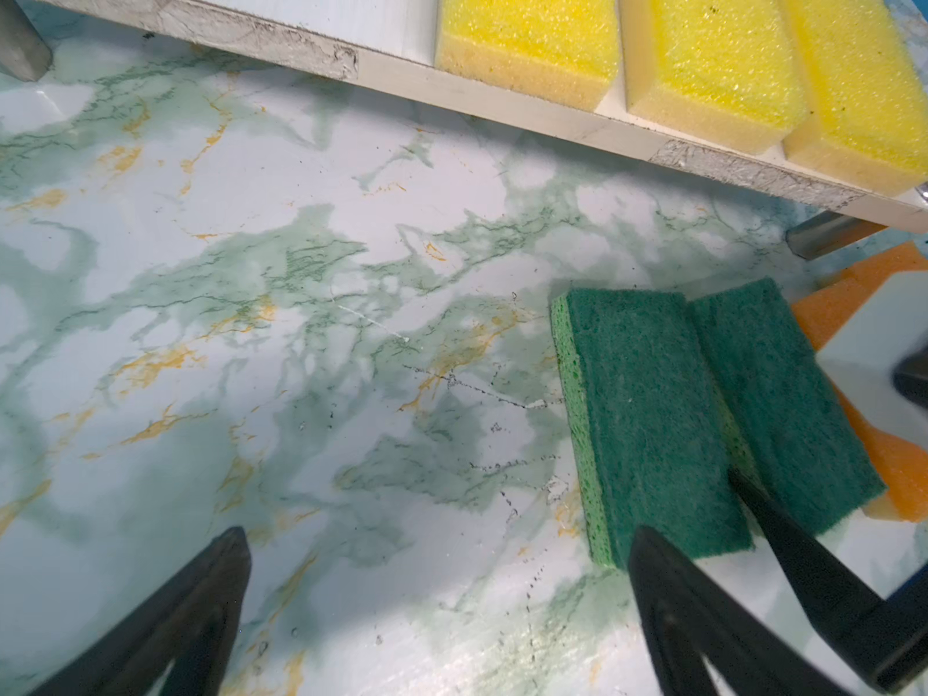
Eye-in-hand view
Prompt: Does moving the green sponge @ 635,375 to the image centre require increasing its x-coordinate?
Response: No

Prompt: Scanning the photo from top to bottom, which of the yellow sponge @ 542,49 or the green sponge @ 635,375 would you reach first?
Response: The yellow sponge

